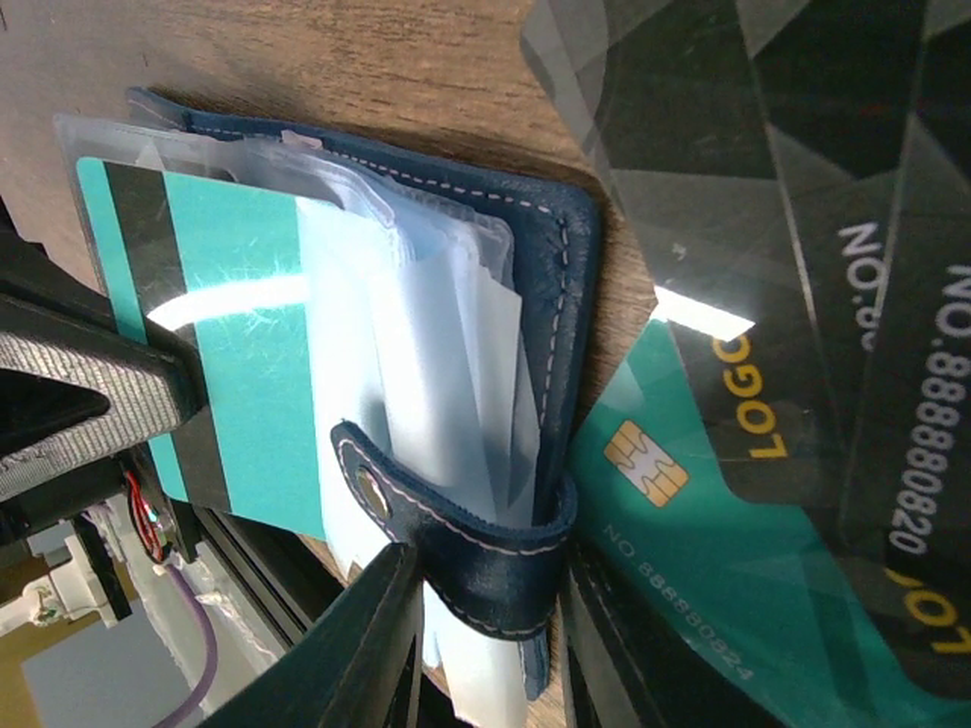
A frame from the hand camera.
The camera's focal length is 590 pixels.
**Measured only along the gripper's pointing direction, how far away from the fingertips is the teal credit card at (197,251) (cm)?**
3.5 centimetres

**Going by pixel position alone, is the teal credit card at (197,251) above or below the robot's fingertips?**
Above

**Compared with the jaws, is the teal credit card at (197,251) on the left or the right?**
Left

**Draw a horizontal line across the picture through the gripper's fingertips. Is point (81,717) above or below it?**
Below

